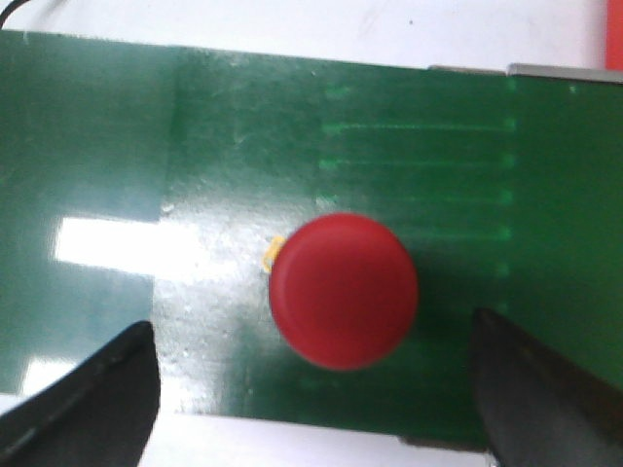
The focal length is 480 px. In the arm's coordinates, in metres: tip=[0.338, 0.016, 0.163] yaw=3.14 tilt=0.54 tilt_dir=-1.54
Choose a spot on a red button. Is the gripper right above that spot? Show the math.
Red button: at (343, 290)
Spot straight below the gripper: (321, 347)
Offset right in the picture ≈ 0.007 m
Offset up in the picture ≈ 0.016 m
Picture right, in the arm's axes = (cos(yaw), sin(yaw)) = (cos(3.14), sin(3.14)) = (-1.000, 0.002)
Picture up, in the arm's axes = (-sin(yaw), cos(yaw)) = (-0.002, -1.000)
Move = offset right * picture right + offset up * picture up = 0.007 * (-1.000, 0.002) + 0.016 * (-0.002, -1.000) = (-0.007, -0.016) m
New position = tip + move = (0.338, 0.016) + (-0.007, -0.016) = (0.331, 0.000) m
Length of the move = sqrt((-0.007)^2 + (-0.016)^2) = 0.017 m
Lined up (within 0.02 m)? 0.017 < 0.02, so yes
